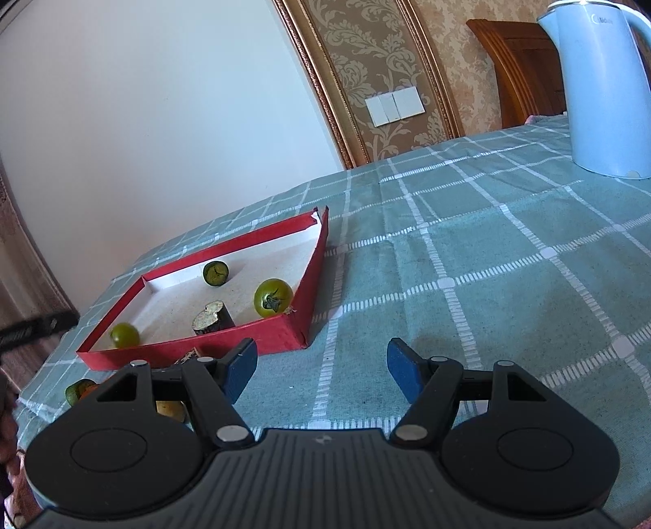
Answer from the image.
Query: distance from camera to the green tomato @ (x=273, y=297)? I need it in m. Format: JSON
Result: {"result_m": 0.234}
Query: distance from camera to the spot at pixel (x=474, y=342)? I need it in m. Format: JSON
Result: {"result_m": 0.156}
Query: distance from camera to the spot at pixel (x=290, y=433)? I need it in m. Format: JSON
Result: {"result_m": 0.056}
